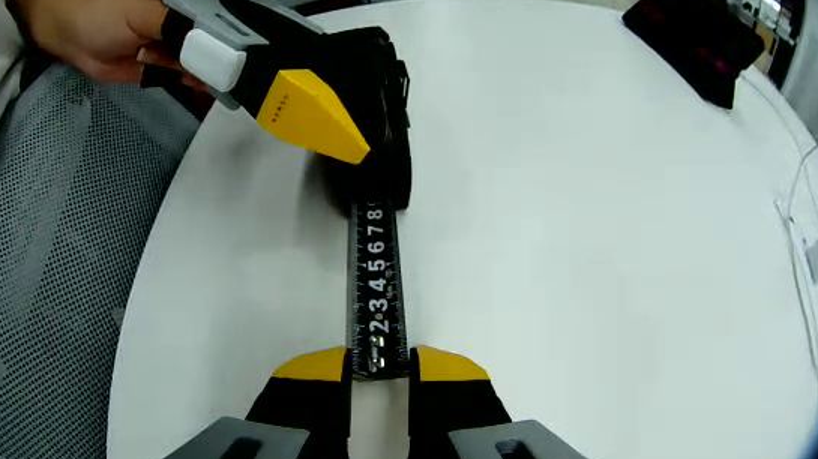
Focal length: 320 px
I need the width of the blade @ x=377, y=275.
2.1 cm.
